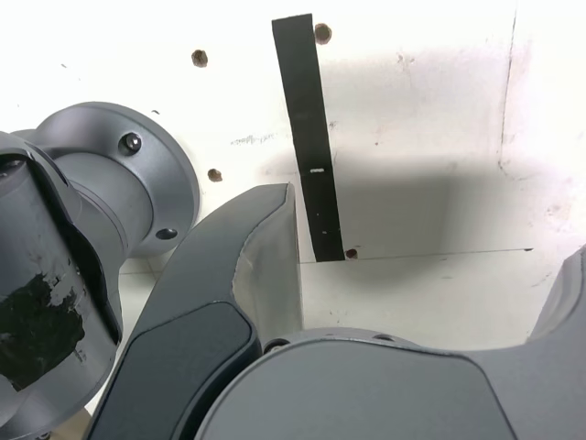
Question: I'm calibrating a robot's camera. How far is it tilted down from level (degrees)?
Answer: 57

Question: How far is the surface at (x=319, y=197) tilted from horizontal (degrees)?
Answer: 0

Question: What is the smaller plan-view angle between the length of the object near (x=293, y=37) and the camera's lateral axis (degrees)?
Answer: 80

